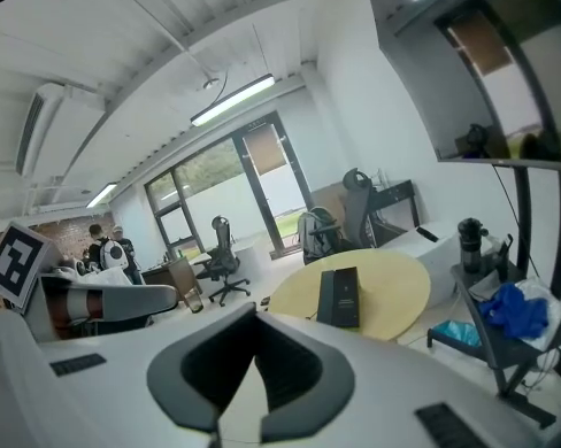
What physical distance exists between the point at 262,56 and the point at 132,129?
2037 millimetres

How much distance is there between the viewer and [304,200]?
2.896 meters

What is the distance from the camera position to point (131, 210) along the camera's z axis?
10.095ft

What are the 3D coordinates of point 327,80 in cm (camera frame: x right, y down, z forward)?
(66.2, -183.6, 184.2)

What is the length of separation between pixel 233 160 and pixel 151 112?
1.575m

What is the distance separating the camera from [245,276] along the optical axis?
2.465m

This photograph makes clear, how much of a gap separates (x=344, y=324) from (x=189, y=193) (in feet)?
11.550

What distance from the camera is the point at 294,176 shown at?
2.845 m

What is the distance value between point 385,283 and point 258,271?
2.143 m

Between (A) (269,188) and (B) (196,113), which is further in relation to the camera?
(A) (269,188)

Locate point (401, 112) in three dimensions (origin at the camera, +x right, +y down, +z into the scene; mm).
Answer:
(890, -776, 989)

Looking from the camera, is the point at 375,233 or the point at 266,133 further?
the point at 266,133

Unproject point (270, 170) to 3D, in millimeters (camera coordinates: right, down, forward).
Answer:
(-156, -922, 2889)

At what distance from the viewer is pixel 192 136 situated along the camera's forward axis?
2.508 meters

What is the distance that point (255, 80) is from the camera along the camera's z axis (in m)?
1.577

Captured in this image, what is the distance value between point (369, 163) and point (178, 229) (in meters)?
3.619

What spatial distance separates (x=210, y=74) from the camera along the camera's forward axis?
1534 millimetres

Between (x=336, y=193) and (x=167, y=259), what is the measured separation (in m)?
2.910

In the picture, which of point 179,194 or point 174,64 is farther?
point 179,194

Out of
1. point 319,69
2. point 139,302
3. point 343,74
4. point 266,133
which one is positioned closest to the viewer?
point 139,302

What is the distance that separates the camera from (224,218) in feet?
6.846

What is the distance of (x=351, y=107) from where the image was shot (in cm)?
165.6

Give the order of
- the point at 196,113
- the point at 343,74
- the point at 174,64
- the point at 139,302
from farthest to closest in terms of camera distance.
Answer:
the point at 196,113
the point at 343,74
the point at 174,64
the point at 139,302
